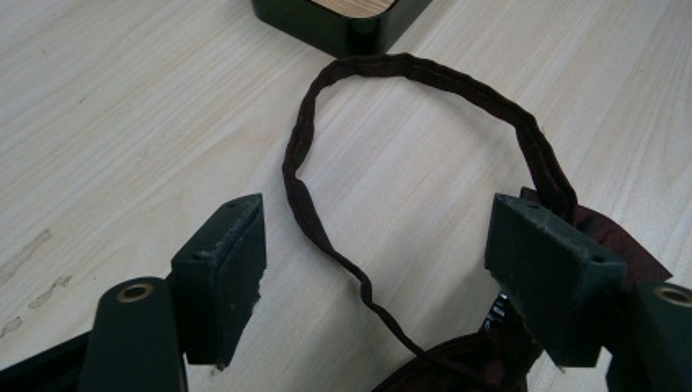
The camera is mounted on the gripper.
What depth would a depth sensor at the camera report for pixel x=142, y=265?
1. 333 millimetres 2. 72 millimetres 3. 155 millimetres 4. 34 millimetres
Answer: 3
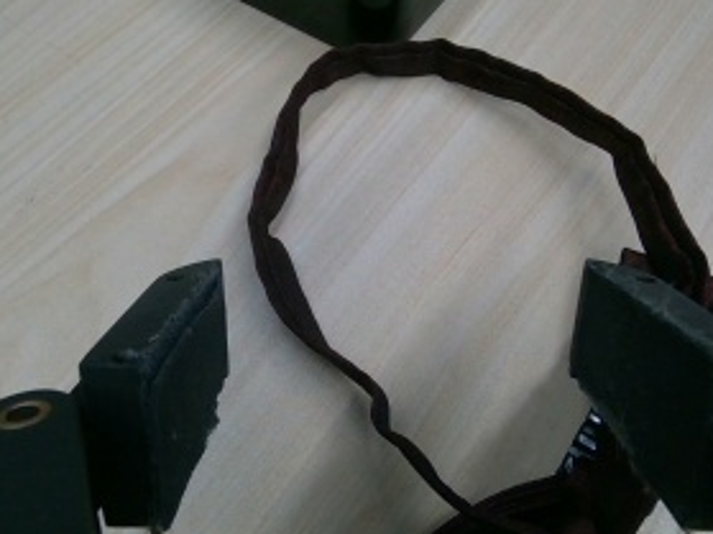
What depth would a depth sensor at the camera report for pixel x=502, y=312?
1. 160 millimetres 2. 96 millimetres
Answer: 1
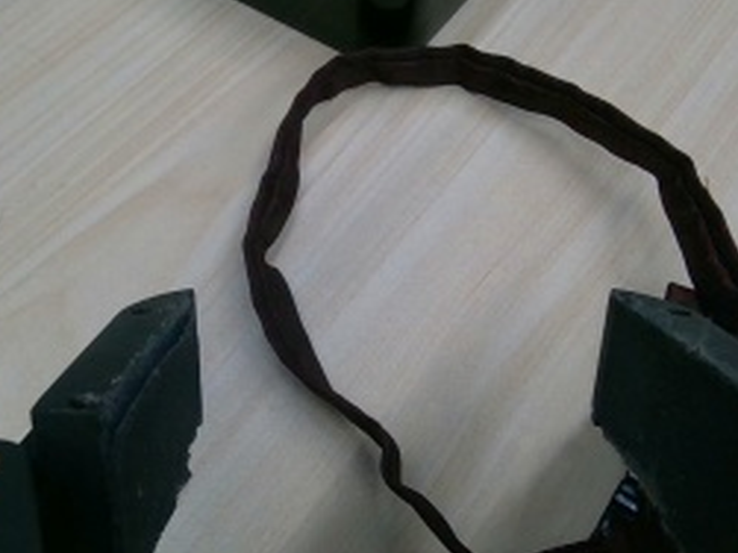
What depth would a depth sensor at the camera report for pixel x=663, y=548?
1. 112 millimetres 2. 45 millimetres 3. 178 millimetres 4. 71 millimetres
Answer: 1
